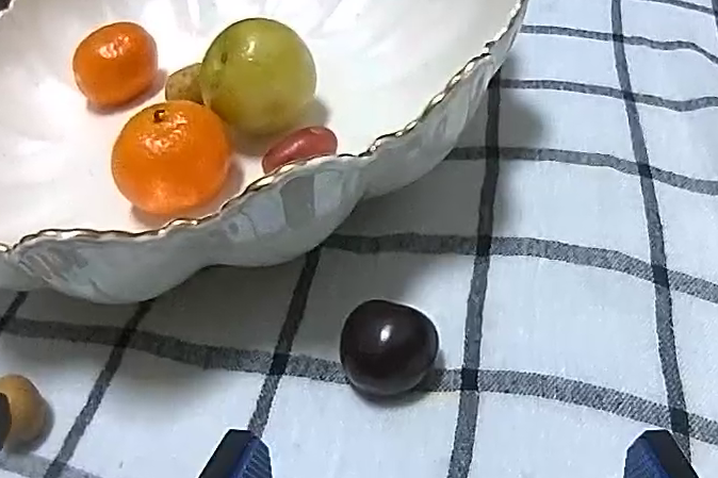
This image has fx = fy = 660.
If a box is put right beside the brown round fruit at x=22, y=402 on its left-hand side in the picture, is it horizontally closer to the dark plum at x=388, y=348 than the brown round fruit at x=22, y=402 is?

No

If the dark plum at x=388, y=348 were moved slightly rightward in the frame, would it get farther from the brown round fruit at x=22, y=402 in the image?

Yes

